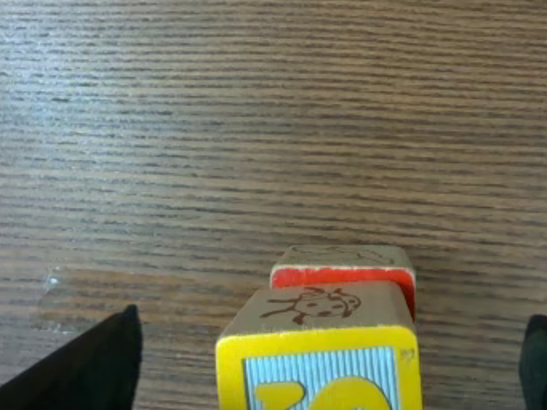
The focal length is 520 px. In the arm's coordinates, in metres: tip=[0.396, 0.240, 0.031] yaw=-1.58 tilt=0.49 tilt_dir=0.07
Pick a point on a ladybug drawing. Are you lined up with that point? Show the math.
Ladybug drawing: at (320, 303)
Spot straight below the gripper: (329, 339)
Gap right in the picture ≈ -0.002 m
Gap up in the picture ≈ 0.008 m
Picture right, in the arm's axes = (cos(yaw), sin(yaw)) = (cos(-1.58), sin(-1.58)) = (-0.009, -1.000)
Picture up, in the arm's axes = (-sin(yaw), cos(yaw)) = (1.000, -0.009)
Move = gap right × picture right + gap up × picture up = -0.002 × (-0.009, -1.000) + 0.008 × (1.000, -0.009) = (0.008, 0.002) m
New position = tip + move = (0.396, 0.240) + (0.008, 0.002) = (0.404, 0.242) m
Distance to move = √(0.008² + 0.002²) = 0.008 m
Lined up (within 0.02 m)? 0.008 < 0.02, so yes
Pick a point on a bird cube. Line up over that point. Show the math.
Bird cube: at (315, 348)
Spot straight below the gripper: (329, 339)
Gap right in the picture ≈ -0.002 m
Gap up in the picture ≈ 0.005 m
Picture right, in the arm's axes = (cos(yaw), sin(yaw)) = (cos(-1.58), sin(-1.58)) = (-0.009, -1.000)
Picture up, in the arm's axes = (-sin(yaw), cos(yaw)) = (1.000, -0.009)
Move = gap right × picture right + gap up × picture up = -0.002 × (-0.009, -1.000) + 0.005 × (1.000, -0.009) = (0.005, 0.002) m
New position = tip + move = (0.396, 0.240) + (0.005, 0.002) = (0.401, 0.242) m
Distance to move = √(0.005² + 0.002²) = 0.005 m
Lined up before the move (within 0.02 m)? 0.005 < 0.02, so yes
